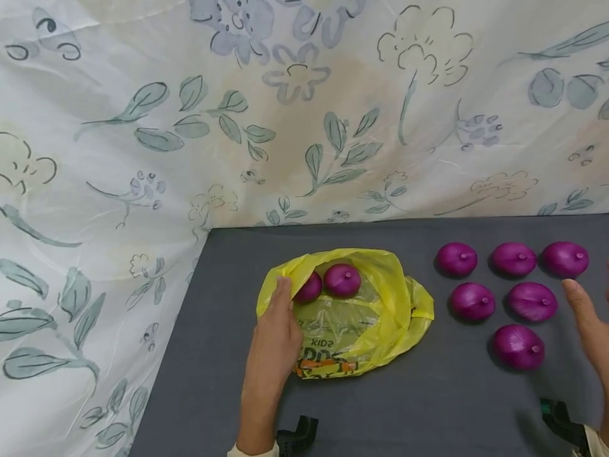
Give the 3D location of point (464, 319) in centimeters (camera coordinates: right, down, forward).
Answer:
(28.3, 17.9, 50.5)

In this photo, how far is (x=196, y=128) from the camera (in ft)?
1.61

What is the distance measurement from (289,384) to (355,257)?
292 millimetres

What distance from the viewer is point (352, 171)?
1.813 ft

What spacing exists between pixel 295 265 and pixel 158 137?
0.32m

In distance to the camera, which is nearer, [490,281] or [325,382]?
[325,382]

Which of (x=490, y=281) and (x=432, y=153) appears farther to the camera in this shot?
(x=490, y=281)

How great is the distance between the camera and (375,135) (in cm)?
48.5

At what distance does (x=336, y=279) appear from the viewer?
0.56m

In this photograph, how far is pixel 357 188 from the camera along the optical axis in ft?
1.98

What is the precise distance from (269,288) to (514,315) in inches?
17.60

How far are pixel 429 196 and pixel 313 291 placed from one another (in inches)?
12.94

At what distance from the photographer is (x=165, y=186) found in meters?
0.52

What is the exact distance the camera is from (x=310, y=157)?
1.834ft

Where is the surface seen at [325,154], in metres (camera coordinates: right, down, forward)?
(0.040, -0.149, 0.543)

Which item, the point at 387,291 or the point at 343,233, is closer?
the point at 387,291

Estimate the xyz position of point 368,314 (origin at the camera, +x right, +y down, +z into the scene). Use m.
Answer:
(0.124, 0.184, 0.566)

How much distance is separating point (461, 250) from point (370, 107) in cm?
34.7

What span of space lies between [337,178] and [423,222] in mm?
266

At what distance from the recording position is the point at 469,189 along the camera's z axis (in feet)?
1.91

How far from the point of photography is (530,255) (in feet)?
1.76

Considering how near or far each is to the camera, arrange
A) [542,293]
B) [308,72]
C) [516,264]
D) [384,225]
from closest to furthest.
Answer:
[308,72] < [542,293] < [516,264] < [384,225]

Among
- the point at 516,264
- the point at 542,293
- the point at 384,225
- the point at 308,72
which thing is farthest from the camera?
the point at 384,225
